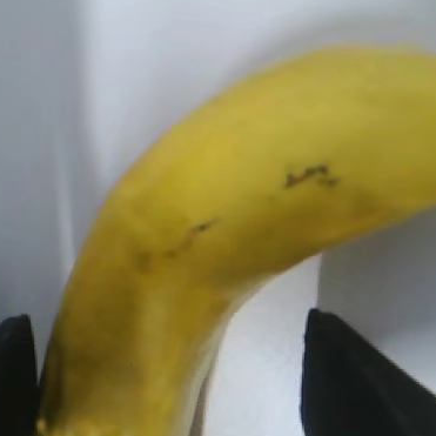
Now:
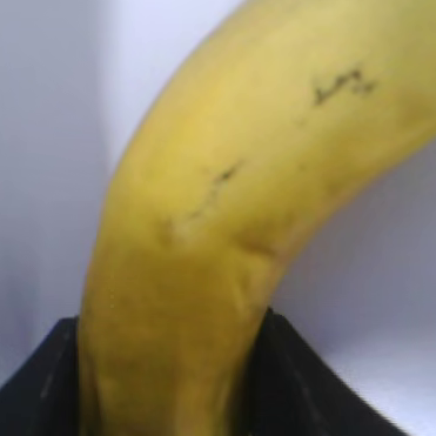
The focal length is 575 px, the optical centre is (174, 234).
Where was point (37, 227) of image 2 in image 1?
[9, 251]
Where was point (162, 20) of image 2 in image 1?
[116, 63]
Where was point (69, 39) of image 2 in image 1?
[35, 79]
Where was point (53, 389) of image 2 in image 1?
on the gripper
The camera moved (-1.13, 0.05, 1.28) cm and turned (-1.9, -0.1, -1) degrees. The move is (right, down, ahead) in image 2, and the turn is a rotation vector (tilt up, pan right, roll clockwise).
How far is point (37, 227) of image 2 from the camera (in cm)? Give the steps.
Match in image 1: (9, 251)
Lens distortion: small
Corrected for the turn = (9, 251) rotated by (1.9, 0.1, 1) degrees = (10, 229)
Disparity in x = 10 − 37 = -27 px
Pixels from centre = 10 − 174 = -164 px
Depth = (focal length × move right − pixels from centre × move ahead) / disparity = (575 × (-1.13) − (-164) × 1.28) / (-27) = (-649.75 − (-209.92)) / (-27) = -439.83 / (-27) = 16.3 cm
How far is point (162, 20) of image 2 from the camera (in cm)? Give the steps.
Match in image 1: (116, 63)
Lens distortion: small
Corrected for the turn = (116, 63) rotated by (1.9, 0.1, 1) degrees = (120, 41)
Disparity in x = 120 − 162 = -42 px
Pixels from centre = 120 − 174 = -54 px
Depth = (focal length × move right − pixels from centre × move ahead) / disparity = (575 × (-1.13) − (-54) × 1.28) / (-42) = (-649.75 − (-69.12)) / (-42) = -580.63 / (-42) = 13.8 cm
